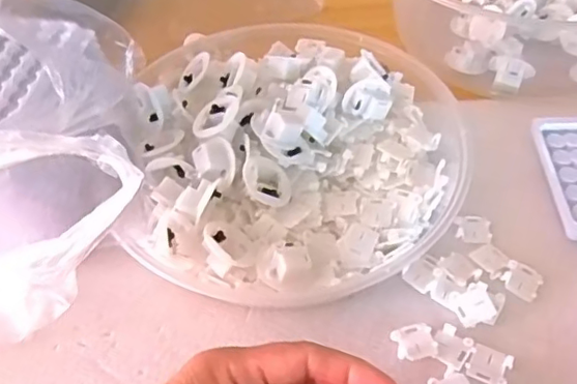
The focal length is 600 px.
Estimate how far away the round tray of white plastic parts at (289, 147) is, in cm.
38.6
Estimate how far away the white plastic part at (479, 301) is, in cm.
33.9
